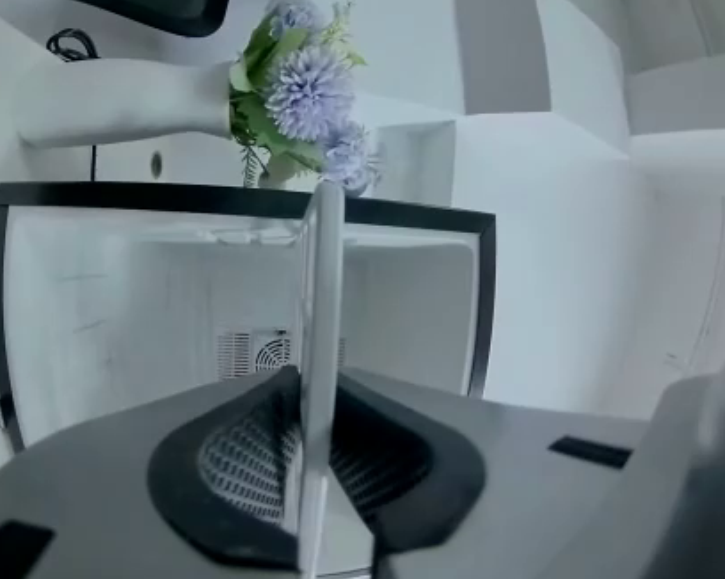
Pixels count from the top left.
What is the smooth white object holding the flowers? A vase
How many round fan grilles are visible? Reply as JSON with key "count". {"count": 1}
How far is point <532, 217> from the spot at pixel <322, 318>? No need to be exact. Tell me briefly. Around 33 inches, point to point.
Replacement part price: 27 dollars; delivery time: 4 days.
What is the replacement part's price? 27 dollars
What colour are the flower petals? Light purple
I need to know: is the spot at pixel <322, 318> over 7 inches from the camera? no
